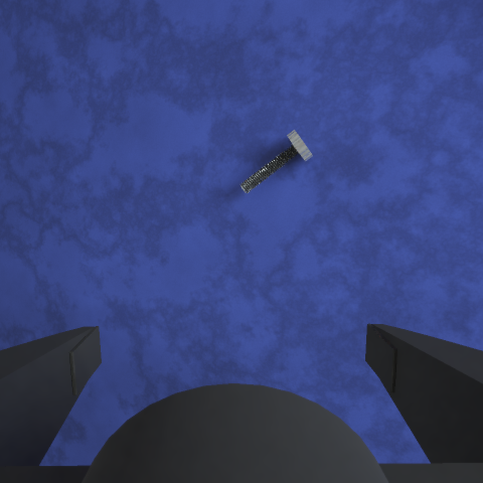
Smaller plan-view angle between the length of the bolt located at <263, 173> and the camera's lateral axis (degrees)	35
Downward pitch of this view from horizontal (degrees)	72
